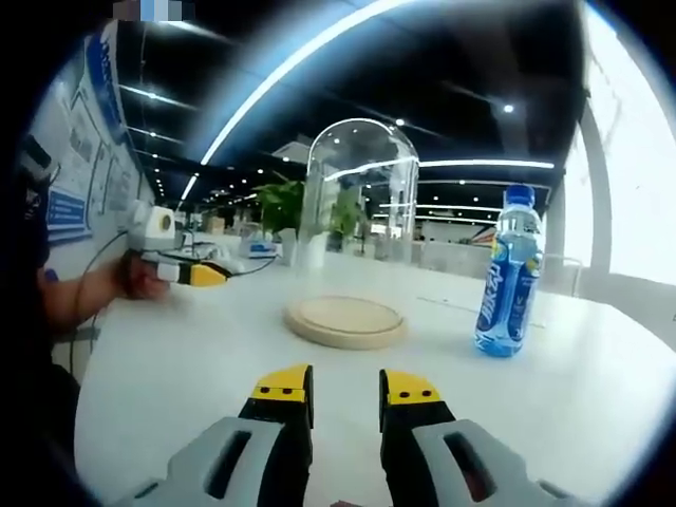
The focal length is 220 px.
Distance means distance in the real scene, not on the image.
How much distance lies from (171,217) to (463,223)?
209.33 inches

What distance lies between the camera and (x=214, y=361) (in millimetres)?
156

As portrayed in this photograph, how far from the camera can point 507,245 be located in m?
0.203

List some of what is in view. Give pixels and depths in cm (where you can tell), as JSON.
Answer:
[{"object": "blue Mizone bottle", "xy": [507, 280], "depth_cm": 20.2}, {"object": "clear glass dome cover", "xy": [359, 190]}]

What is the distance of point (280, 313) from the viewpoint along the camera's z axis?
0.308 metres

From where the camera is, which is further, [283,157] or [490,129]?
[283,157]

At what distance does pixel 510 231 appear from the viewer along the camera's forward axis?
0.661 feet

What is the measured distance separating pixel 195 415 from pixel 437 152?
13.996 feet

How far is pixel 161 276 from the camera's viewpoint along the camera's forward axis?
19.0 cm

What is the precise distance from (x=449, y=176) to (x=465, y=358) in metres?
4.876

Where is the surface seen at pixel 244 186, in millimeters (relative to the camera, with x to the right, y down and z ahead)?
(-2337, -1663, 4523)

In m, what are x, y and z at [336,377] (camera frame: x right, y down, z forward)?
(-0.009, 0.099, 0.170)

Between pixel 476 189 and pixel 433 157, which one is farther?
pixel 476 189

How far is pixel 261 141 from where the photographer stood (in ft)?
11.777

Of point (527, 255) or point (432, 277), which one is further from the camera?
point (432, 277)

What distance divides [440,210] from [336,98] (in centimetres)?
346.7

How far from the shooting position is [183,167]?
3.712 meters

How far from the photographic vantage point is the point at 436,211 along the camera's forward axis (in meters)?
4.856
